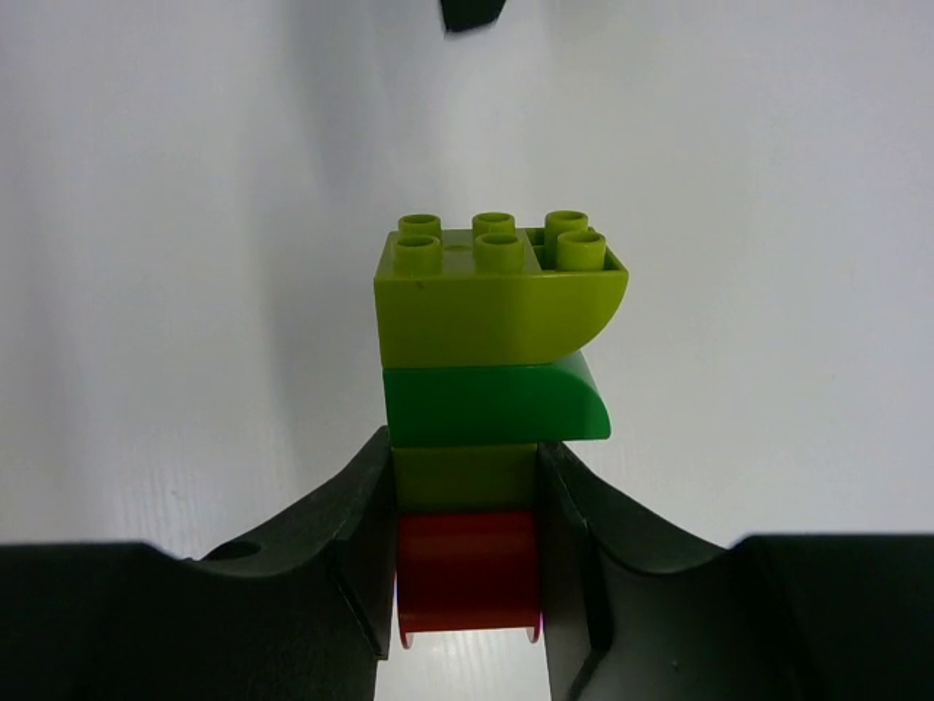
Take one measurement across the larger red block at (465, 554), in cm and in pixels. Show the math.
Actual size ≈ 2.5 cm
Edges: (463, 514), (470, 628)
Size in pixels = sqrt((470 - 463)^2 + (628 - 514)^2) = 114 px
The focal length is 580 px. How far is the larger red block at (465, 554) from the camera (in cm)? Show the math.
Distance from the camera = focal length * actual size / size in pixels = 580 * 2.5 / 114 = 12.7 cm
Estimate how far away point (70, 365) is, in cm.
28.2
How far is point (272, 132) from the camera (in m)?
0.30
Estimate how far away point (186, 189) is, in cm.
29.1
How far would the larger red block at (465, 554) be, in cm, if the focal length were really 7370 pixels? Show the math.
Distance from the camera = focal length * actual size / size in pixels = 7370 * 2.5 / 114 = 161.6 cm
